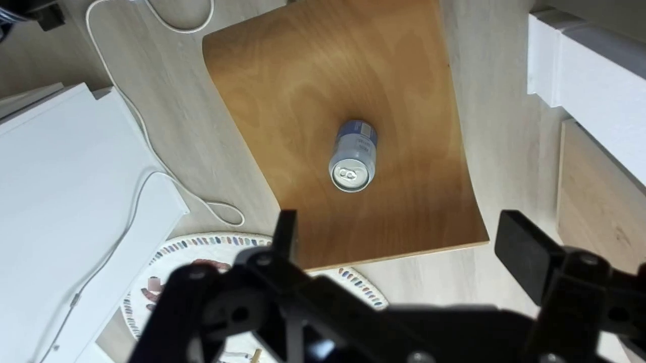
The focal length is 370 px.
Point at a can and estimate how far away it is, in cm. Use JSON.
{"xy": [354, 152], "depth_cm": 53.8}
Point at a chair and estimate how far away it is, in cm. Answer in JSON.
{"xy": [413, 201], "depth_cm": 67.6}
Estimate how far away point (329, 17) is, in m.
0.537
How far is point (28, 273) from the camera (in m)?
0.869
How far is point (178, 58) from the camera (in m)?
1.103
